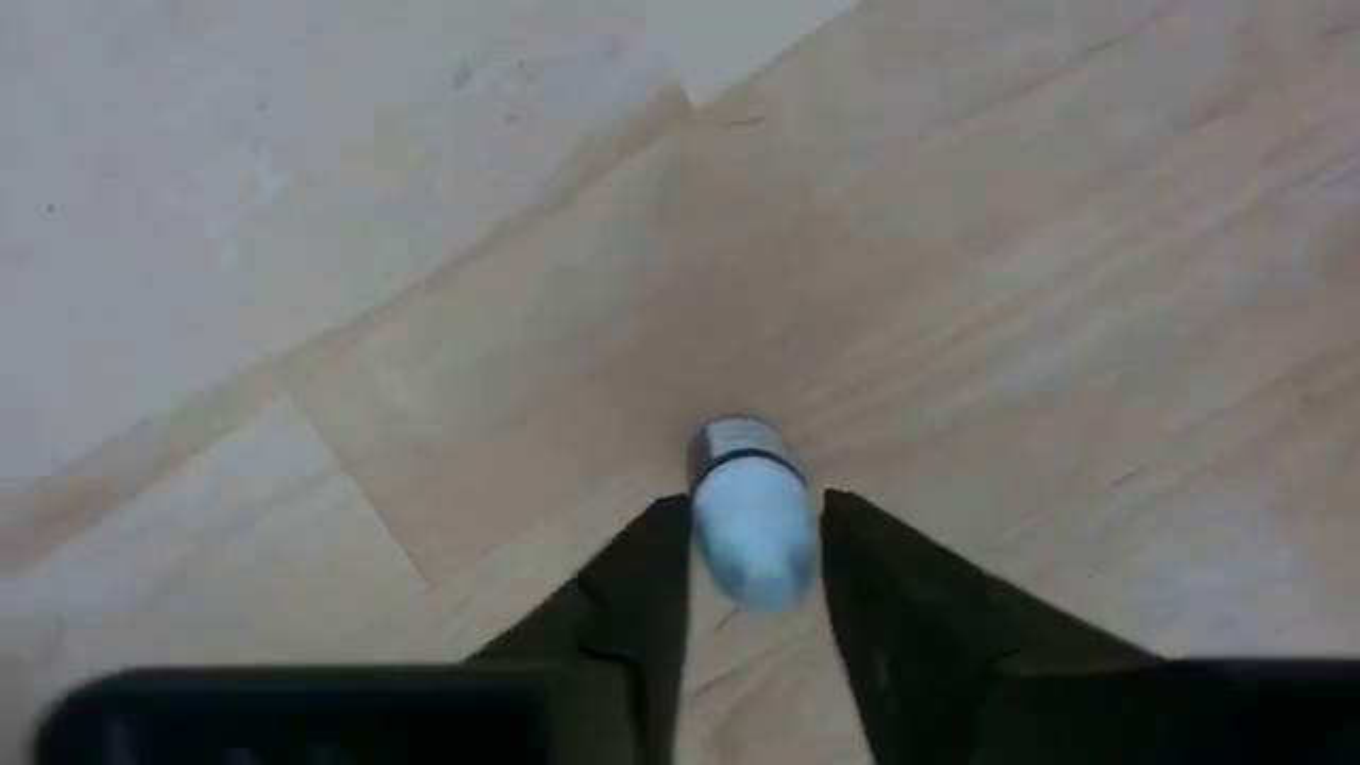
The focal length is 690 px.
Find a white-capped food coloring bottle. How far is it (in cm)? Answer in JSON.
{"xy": [753, 521], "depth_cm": 9.0}
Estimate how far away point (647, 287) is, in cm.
12.0
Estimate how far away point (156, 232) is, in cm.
12.2
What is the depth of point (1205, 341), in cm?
11.8
